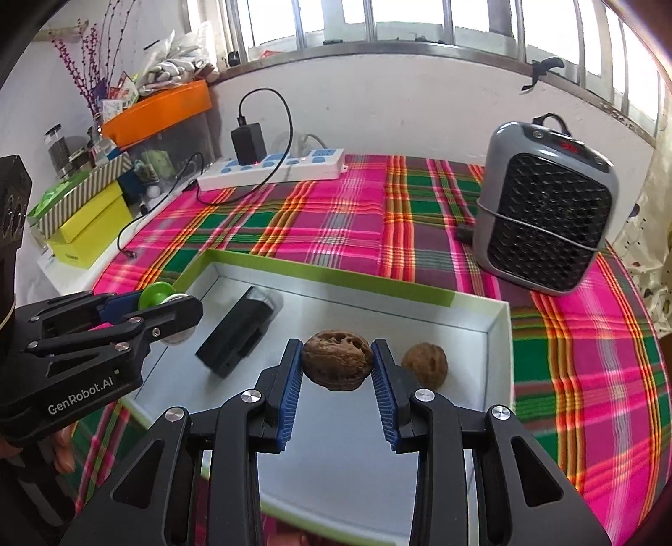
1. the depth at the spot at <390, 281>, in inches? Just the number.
6.3
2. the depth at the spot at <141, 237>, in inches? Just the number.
12.6
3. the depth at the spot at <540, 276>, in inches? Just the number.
6.3
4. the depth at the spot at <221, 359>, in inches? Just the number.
5.9
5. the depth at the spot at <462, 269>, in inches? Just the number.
8.2
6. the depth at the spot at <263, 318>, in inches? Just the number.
6.8
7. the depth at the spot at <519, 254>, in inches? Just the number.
6.4
